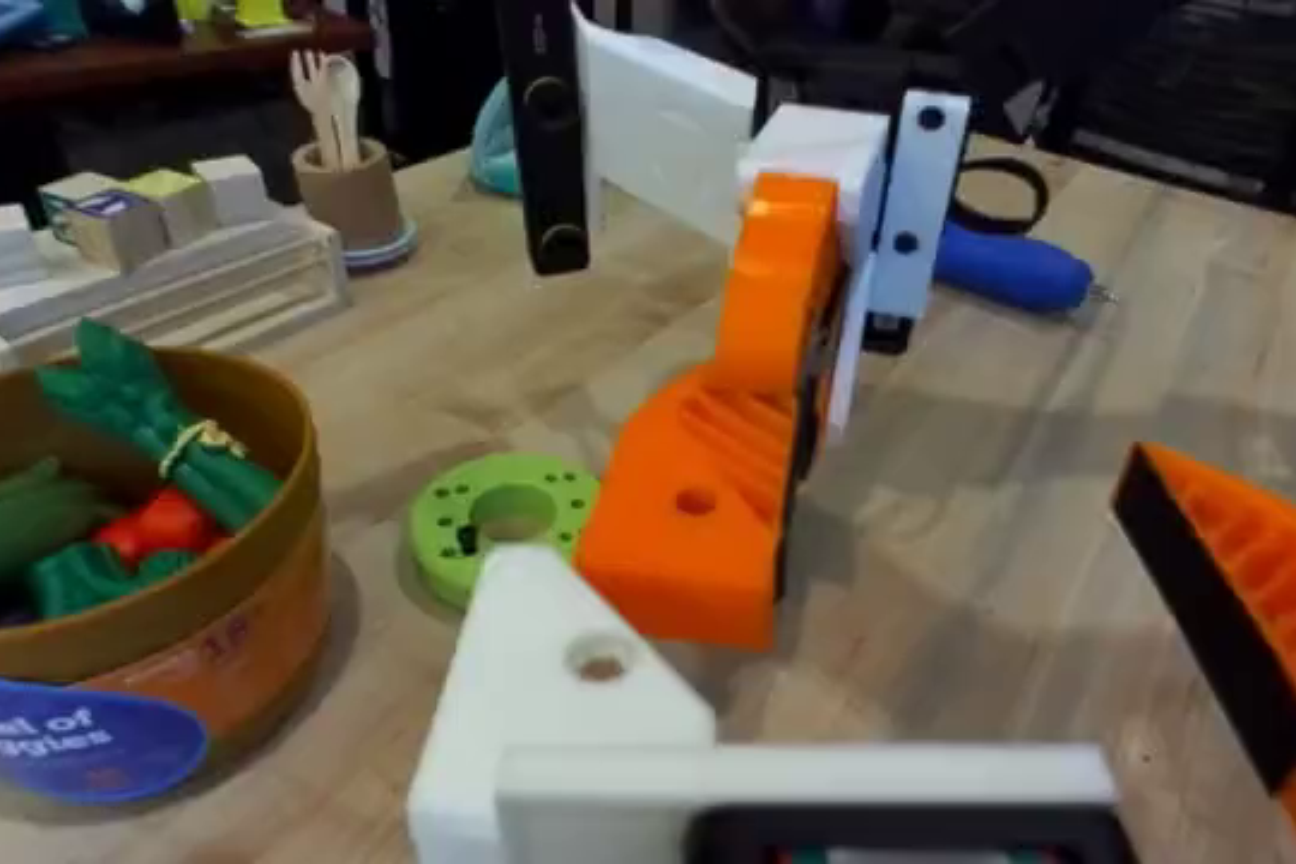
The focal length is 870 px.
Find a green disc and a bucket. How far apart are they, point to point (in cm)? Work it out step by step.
Green disc: pixel (505, 514), depth ≈ 39.9 cm
Bucket: pixel (116, 565), depth ≈ 28.1 cm
Offset across the image ≈ 9.8 cm
Depth offset = 39.9 - 28.1 = 11.8 cm
Total distance = √(offset across the image² + depth offset²) = √(9.8² + 11.8²) = 15.3 cm
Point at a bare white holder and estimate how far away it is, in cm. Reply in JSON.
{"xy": [550, 699], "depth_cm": 10.3}
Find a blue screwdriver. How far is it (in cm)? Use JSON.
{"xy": [1016, 267], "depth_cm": 59.8}
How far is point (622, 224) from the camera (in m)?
0.68
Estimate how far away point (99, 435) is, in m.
0.33
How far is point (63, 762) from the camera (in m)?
0.26
